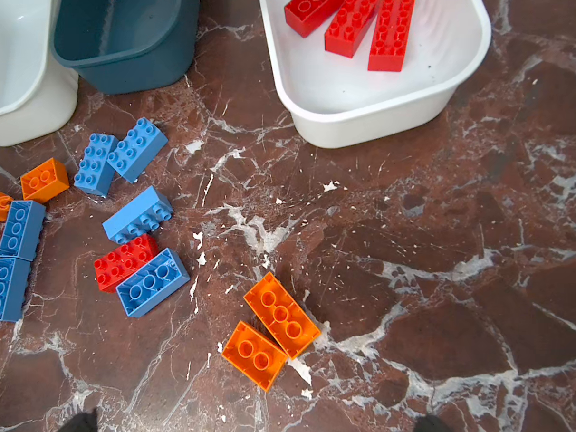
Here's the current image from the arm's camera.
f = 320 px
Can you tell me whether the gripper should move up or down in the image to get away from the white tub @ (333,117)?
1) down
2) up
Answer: 1
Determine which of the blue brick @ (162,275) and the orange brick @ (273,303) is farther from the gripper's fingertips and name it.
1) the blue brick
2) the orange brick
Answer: 1
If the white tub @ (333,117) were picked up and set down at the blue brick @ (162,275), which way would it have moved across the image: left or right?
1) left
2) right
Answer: 1
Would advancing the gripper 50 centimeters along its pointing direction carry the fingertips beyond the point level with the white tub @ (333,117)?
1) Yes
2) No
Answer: 1
